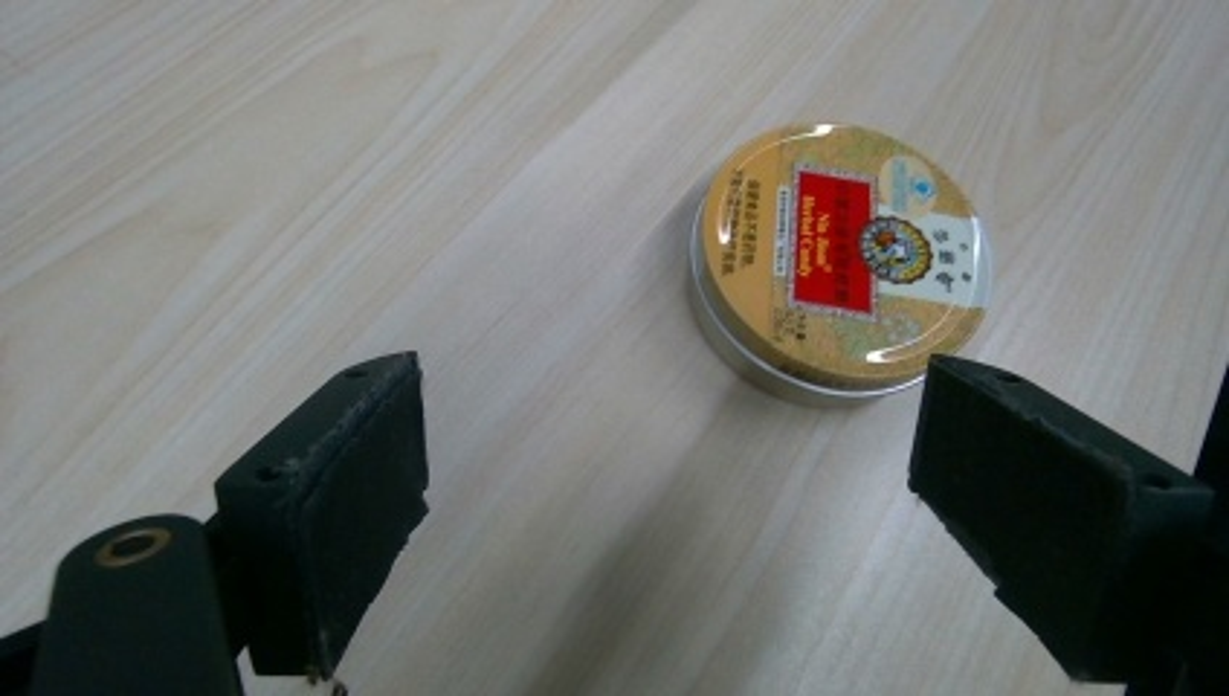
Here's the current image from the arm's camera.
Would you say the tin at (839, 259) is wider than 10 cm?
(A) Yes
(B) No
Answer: B
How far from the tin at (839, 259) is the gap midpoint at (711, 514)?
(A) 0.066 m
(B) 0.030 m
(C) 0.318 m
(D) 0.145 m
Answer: A
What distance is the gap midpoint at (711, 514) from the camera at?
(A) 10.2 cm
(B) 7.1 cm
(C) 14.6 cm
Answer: C
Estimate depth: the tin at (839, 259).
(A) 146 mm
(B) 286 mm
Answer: A
